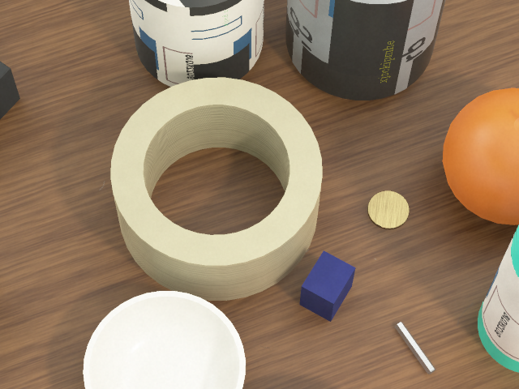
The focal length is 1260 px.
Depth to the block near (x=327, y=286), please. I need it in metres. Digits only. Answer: 0.647
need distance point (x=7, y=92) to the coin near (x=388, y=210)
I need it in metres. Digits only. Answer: 0.222
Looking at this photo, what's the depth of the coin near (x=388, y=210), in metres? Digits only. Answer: 0.693
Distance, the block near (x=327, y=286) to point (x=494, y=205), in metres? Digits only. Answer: 0.096
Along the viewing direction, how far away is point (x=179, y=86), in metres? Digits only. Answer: 0.673
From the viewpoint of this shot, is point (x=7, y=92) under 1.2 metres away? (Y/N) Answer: Y
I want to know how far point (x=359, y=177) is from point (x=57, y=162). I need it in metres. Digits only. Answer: 0.170
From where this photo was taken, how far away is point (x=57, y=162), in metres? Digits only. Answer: 0.706
